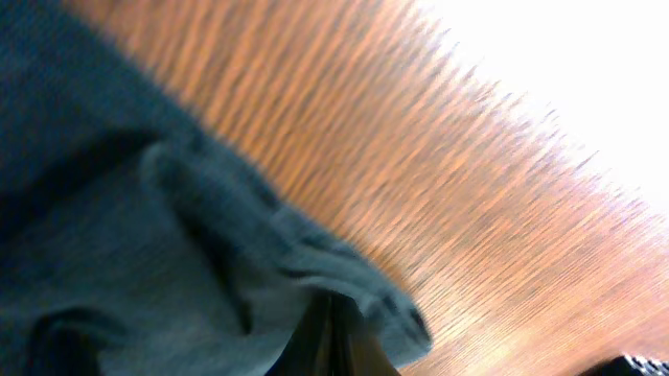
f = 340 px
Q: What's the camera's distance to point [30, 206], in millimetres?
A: 65 millimetres
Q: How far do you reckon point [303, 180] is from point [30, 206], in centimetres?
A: 5.3 centimetres
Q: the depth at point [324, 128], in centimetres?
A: 6.7 centimetres
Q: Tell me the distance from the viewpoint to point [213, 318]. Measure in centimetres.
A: 9.4 centimetres
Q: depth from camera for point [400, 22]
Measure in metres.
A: 0.057 metres
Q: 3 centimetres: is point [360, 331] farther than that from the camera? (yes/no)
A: Yes
